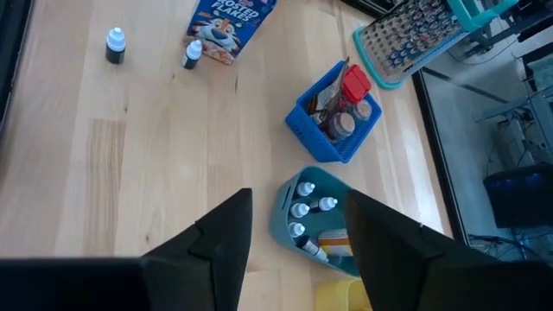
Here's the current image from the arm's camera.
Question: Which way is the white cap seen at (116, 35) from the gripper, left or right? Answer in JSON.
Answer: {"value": "left"}

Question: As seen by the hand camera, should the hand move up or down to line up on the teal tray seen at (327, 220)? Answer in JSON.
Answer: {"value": "down"}

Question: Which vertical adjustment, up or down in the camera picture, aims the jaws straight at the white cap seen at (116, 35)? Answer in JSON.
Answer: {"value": "up"}

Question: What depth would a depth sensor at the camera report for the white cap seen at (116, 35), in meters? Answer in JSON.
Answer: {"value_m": 0.298}

